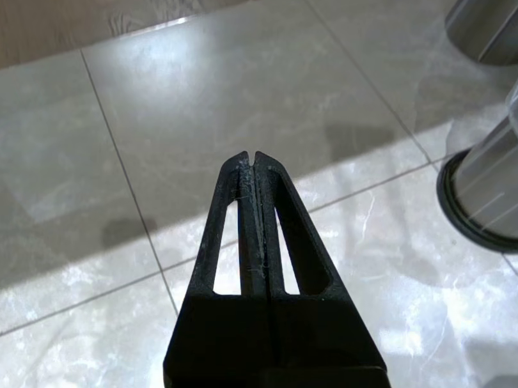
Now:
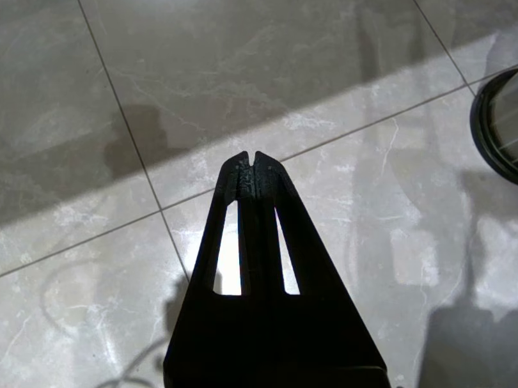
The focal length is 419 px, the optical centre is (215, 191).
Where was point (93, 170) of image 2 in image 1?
[101, 235]
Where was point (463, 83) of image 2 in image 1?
[428, 161]
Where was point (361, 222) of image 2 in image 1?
[346, 282]
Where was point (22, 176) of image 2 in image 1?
[35, 239]
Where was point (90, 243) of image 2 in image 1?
[94, 301]
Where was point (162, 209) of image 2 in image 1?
[162, 271]
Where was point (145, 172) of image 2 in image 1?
[148, 237]
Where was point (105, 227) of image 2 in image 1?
[109, 286]
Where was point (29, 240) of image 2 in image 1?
[37, 298]
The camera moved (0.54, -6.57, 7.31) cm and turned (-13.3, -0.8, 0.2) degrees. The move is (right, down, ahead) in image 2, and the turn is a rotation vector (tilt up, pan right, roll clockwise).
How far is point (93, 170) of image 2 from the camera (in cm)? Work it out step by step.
Same point in image 1: (101, 235)
Lens distortion: small
Without the rotation = (101, 235) rotated by (13.3, 0.8, -0.2) degrees = (107, 138)
Disparity in y = 138 − 170 = -32 px
Pixels from centre = 138 − 191 = -53 px
Depth = (focal length × move down − pixels from centre × move ahead) / disparity = (419 × (-6.57) − (-53) × 7.31) / (-32) = (-2752.83 − (-387.43)) / (-32) = -2365.4 / (-32) = 73.9 cm
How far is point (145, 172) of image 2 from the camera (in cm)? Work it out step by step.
Same point in image 1: (148, 237)
Lens distortion: small
Without the rotation = (148, 237) rotated by (13.3, 0.8, -0.2) degrees = (154, 140)
Disparity in y = 140 − 172 = -32 px
Pixels from centre = 140 − 191 = -51 px
Depth = (focal length × move down − pixels from centre × move ahead) / disparity = (419 × (-6.57) − (-51) × 7.31) / (-32) = (-2752.83 − (-372.81)) / (-32) = -2380.02 / (-32) = 74.4 cm
